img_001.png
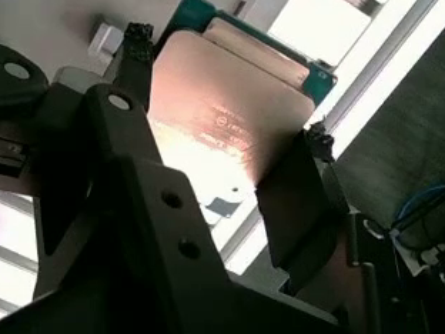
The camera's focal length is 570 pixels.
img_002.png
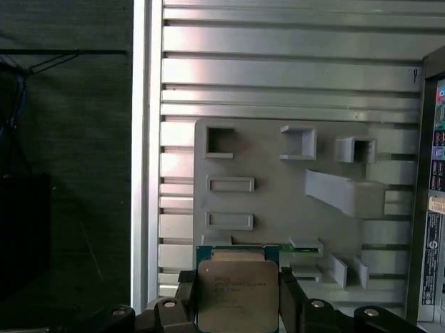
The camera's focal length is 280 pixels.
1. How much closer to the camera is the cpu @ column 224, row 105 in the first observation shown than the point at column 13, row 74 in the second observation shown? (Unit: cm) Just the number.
91.3
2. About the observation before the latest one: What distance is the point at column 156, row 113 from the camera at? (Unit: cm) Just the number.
14.3
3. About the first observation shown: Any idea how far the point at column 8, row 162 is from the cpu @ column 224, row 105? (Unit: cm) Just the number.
6.1
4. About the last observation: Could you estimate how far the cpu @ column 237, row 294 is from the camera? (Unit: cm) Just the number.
14.9
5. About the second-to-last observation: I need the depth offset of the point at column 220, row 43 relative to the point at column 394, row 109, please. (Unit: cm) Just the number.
-115.1
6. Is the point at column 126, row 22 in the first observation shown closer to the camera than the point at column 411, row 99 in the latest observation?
yep
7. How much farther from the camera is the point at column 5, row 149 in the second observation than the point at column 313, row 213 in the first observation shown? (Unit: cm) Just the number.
106.2
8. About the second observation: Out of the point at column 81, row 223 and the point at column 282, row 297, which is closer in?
point at column 282, row 297
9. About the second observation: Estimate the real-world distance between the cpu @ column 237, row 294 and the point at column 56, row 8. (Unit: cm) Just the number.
146.6
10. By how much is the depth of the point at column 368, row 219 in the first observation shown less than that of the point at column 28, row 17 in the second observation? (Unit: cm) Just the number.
106.7
